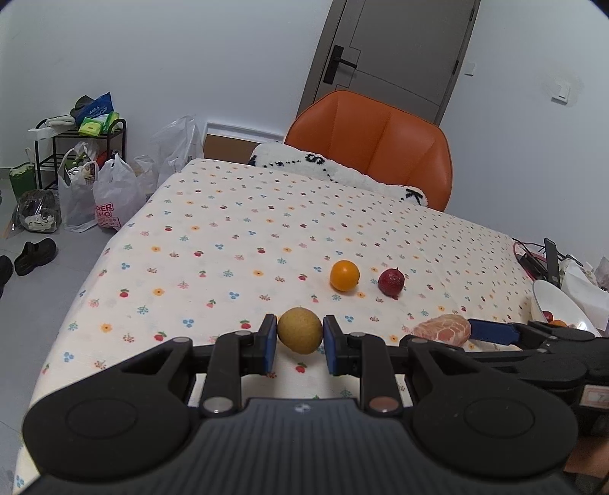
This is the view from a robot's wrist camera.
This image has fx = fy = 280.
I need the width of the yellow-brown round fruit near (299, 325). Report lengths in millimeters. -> Approximately 26 mm.
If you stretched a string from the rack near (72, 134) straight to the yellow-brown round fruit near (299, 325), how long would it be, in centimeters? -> Around 175.5 cm.
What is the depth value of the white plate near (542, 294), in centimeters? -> The depth is 30.1 cm.
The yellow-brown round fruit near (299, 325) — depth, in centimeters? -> The depth is 14.9 cm.
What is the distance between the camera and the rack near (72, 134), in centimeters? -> It's about 109.1 cm away.
